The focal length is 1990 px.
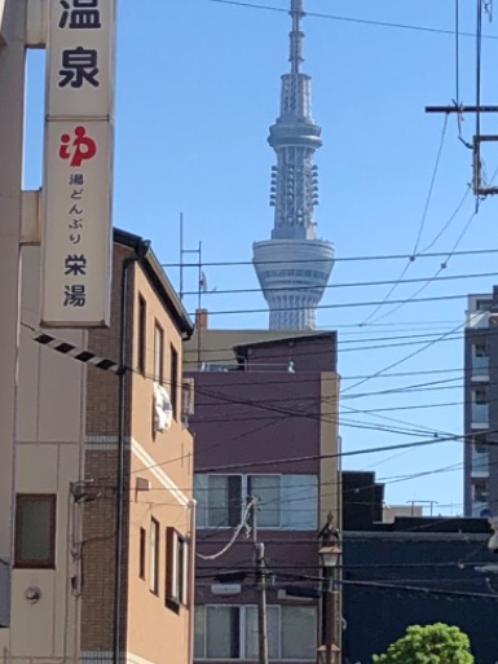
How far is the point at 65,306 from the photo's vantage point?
21.8m

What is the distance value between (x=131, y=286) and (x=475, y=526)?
3990cm

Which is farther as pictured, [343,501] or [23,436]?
[343,501]

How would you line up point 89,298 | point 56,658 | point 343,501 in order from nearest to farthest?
point 89,298, point 56,658, point 343,501

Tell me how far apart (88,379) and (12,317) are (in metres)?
13.8

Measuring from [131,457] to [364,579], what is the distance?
33.5 m

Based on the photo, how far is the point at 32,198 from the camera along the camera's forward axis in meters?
22.9

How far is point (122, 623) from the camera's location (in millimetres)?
35928

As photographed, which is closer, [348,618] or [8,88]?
[8,88]

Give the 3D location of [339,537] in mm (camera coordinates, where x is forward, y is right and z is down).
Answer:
(59121, 2688, 6112)

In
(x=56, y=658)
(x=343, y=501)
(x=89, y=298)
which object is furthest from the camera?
(x=343, y=501)

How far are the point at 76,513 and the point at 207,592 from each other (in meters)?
24.0

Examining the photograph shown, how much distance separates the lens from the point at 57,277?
72.1 ft

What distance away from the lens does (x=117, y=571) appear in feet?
118

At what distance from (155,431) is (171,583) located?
4536 millimetres

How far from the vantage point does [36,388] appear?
36835 mm

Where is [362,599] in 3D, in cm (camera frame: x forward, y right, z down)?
(6875, 393, 925)

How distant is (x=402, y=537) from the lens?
69.7 m

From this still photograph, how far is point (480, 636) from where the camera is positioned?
6889 cm

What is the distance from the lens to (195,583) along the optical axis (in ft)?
193

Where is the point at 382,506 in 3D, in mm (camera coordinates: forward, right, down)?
(75152, 5022, 6590)

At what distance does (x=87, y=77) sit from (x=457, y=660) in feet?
122

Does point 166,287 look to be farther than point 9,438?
Yes
